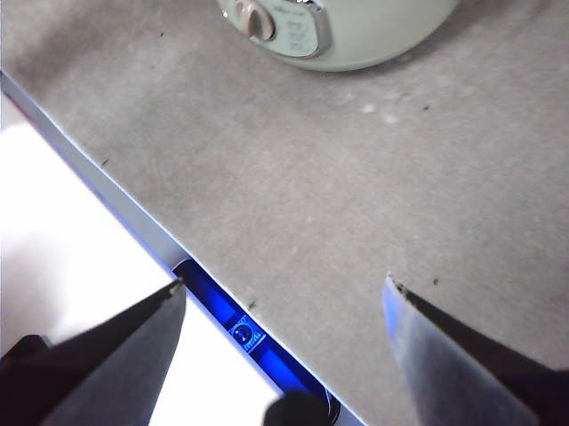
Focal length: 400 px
deeper of point (x=112, y=256) and point (x=366, y=342) ... point (x=112, y=256)
point (x=516, y=223) camera distance ... 0.345 metres
point (x=267, y=287) depth value ... 0.363 metres
point (x=246, y=105) observed depth ... 0.414 metres
point (x=433, y=44) z-depth ... 0.399 metres
